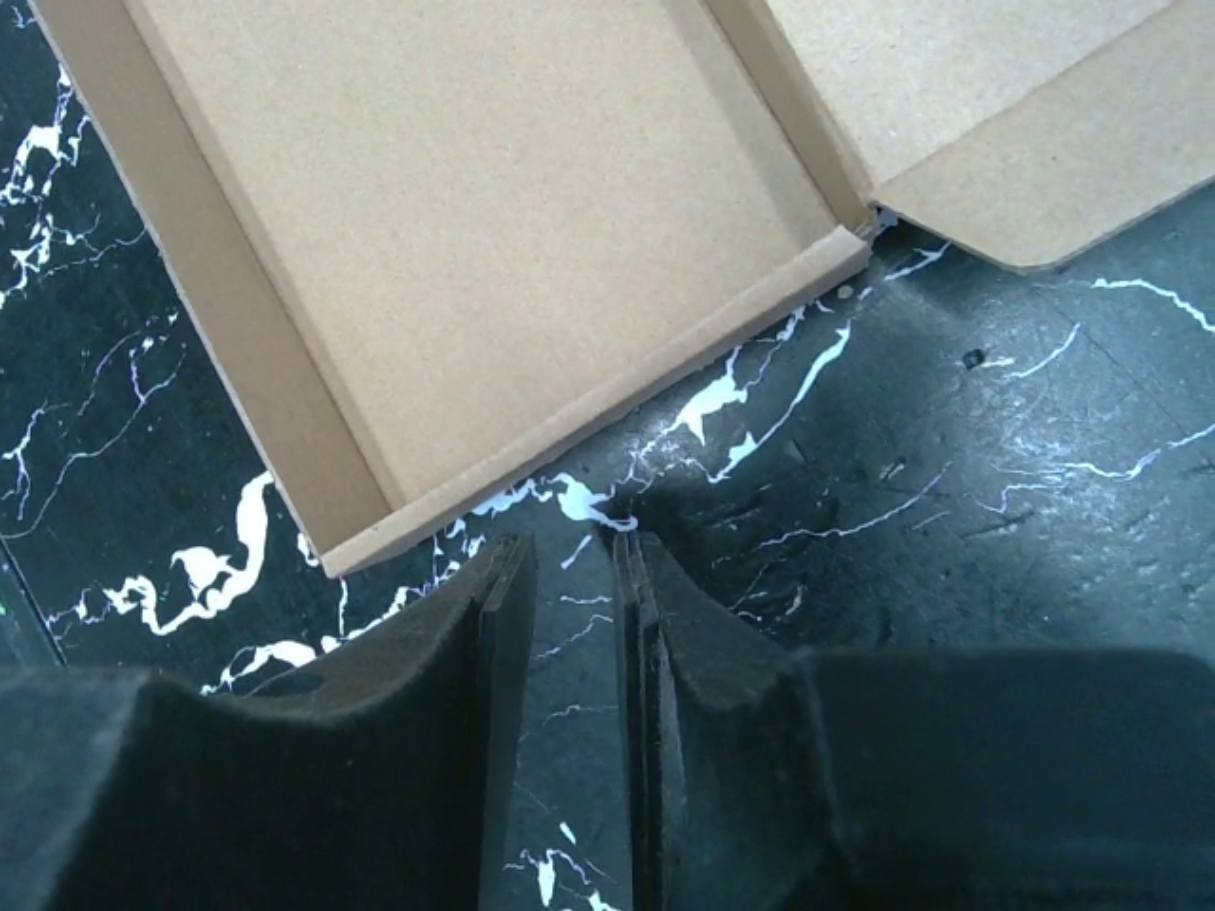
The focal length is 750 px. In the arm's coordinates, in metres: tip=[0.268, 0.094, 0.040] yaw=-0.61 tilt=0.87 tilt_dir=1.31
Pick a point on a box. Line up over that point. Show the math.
Box: at (452, 226)
Going straight down, the gripper lands at: (615, 525)
Offset right in the picture: about -0.040 m
Offset up in the picture: about 0.071 m
Picture right, in the arm's axes = (cos(yaw), sin(yaw)) = (cos(-0.61), sin(-0.61)) = (0.820, -0.573)
Picture up, in the arm's axes = (-sin(yaw), cos(yaw)) = (0.573, 0.820)
Move = offset right * picture right + offset up * picture up = -0.040 * (0.820, -0.573) + 0.071 * (0.573, 0.820) = (0.008, 0.081) m
Goal = tip + move = (0.268, 0.094) + (0.008, 0.081) = (0.276, 0.175) m
Distance to move = sqrt(0.008^2 + 0.081^2) = 0.081 m
Lined up before the move (within 0.02 m)? 0.081 >= 0.02, so no
